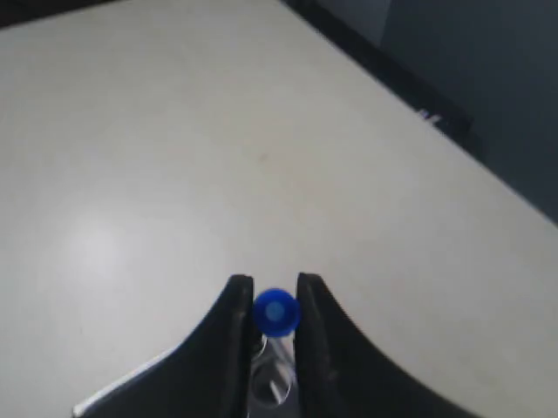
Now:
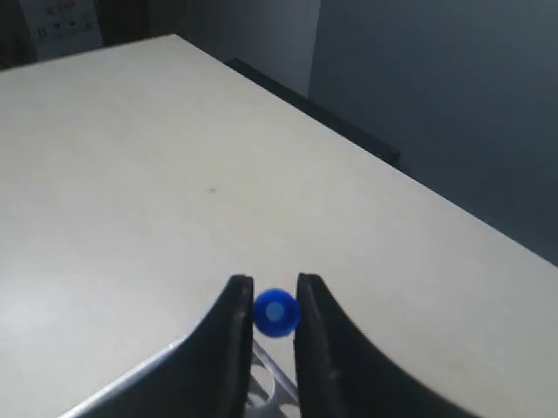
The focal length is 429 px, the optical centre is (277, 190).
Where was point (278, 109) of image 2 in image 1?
[342, 69]
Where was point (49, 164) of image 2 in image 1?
[113, 113]
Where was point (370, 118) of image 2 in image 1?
[446, 78]
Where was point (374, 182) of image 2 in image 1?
[432, 162]
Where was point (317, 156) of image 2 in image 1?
[376, 127]
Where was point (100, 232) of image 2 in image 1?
[154, 188]
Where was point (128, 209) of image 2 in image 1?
[182, 167]
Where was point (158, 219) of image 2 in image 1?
[208, 181]
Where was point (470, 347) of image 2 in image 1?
[502, 353]
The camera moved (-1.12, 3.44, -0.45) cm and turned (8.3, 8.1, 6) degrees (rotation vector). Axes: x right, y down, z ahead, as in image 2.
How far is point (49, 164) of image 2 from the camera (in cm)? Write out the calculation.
Same point in image 1: (113, 113)
Lens distortion: small
Corrected for the turn = (113, 113) rotated by (-8.3, -8.1, -6) degrees = (37, 195)
Parallax in y = 195 - 164 = 31 px
Pixels from centre = 195 - 190 = 5 px
Depth = (focal length · move down - pixels from centre · move ahead) / parallax = (429 · 3.44 - 5 · (-0.45)) / 31 = (1475.76 - (-2.25)) / 31 = 1478.01 / 31 = 47.7 cm
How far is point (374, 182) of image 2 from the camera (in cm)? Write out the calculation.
Same point in image 1: (432, 162)
Lens distortion: small
Corrected for the turn = (432, 162) rotated by (-8.3, -8.1, -6) degrees = (366, 212)
Parallax in y = 212 - 182 = 30 px
Pixels from centre = 212 - 190 = 22 px
Depth = (focal length · move down - pixels from centre · move ahead) / parallax = (429 · 3.44 - 22 · (-0.45)) / 30 = (1475.76 - (-9.9)) / 30 = 1485.66 / 30 = 49.5 cm
